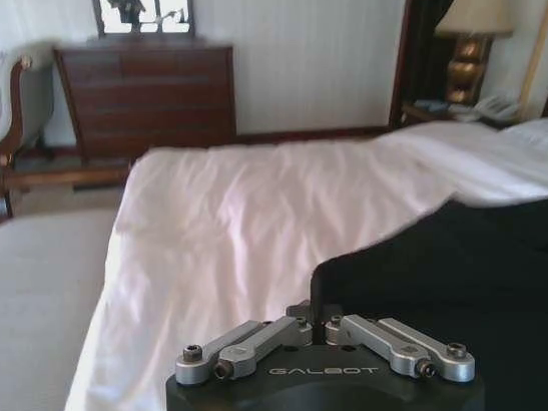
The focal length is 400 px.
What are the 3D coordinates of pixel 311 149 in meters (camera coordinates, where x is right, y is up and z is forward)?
(0.149, 0.221, 1.583)

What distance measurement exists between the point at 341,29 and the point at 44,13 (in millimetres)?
2253

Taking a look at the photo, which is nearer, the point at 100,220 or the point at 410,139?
the point at 100,220

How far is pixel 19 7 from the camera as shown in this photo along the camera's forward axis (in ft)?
9.37

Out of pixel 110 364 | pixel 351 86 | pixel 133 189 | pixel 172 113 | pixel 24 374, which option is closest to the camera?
pixel 110 364

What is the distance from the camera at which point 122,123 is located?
2.88 m

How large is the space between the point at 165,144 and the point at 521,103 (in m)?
2.36

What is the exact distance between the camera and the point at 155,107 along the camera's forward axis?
287.5 centimetres

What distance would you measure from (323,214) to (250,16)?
2.61m

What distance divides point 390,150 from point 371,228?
678mm

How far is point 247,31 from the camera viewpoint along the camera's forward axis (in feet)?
10.63

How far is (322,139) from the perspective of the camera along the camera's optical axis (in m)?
3.74

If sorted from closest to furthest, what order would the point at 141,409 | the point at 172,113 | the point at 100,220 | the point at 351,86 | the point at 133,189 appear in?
the point at 141,409, the point at 133,189, the point at 100,220, the point at 172,113, the point at 351,86

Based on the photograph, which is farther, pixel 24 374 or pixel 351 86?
pixel 351 86

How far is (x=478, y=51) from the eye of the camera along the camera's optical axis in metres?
2.33

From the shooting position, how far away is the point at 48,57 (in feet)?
8.42

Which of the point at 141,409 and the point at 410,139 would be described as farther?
the point at 410,139

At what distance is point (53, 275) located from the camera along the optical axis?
3.748ft

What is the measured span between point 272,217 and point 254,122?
8.605ft

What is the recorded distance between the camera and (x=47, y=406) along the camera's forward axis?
0.77 meters

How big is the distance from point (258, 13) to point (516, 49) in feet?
6.22

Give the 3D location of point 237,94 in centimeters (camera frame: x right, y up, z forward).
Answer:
(-30.6, 94.7, 343.7)

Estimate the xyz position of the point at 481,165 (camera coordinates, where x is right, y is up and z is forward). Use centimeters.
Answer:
(68.9, 13.2, 128.6)
